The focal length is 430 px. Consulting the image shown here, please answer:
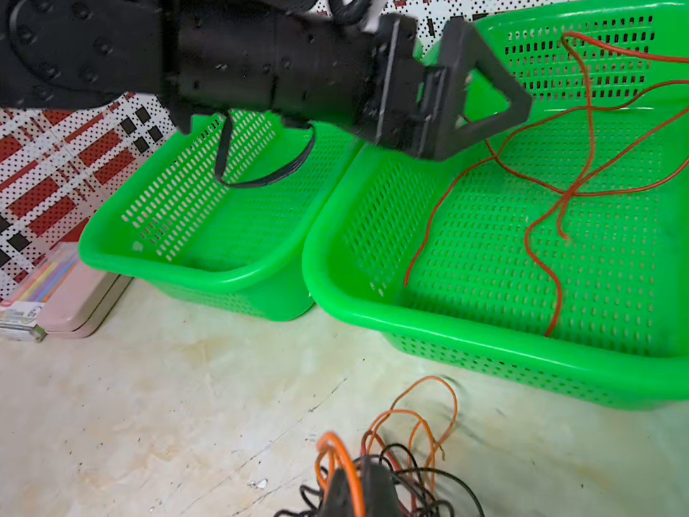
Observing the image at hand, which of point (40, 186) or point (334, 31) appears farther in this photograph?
point (40, 186)

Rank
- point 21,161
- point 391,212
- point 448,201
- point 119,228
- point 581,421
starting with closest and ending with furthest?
1. point 581,421
2. point 391,212
3. point 448,201
4. point 119,228
5. point 21,161

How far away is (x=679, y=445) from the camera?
231 mm

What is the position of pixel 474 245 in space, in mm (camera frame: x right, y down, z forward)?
(115, -10, 370)

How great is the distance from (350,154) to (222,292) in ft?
0.477

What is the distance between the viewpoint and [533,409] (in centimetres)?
27.0

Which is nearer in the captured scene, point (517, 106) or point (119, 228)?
point (517, 106)

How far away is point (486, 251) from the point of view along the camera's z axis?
0.361m

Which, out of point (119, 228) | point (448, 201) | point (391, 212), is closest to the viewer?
point (391, 212)

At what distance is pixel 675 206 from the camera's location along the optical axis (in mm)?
322

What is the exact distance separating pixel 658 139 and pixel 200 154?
0.487 metres

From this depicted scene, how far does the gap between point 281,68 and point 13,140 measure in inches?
22.47

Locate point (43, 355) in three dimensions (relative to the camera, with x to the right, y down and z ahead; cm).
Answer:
(-33.4, 10.1, 48.4)

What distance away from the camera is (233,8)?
8.70 inches

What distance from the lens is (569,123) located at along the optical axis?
17.07 inches

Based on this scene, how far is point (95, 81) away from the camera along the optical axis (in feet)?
0.641

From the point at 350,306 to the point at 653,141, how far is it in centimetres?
33.0

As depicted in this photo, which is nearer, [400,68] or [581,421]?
[400,68]

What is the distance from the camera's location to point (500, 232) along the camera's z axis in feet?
1.214

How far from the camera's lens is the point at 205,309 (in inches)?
17.48

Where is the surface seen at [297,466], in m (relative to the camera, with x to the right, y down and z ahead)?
(-0.033, 0.137, 0.300)

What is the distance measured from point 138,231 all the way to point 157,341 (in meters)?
0.114

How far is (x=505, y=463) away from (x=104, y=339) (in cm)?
41.6
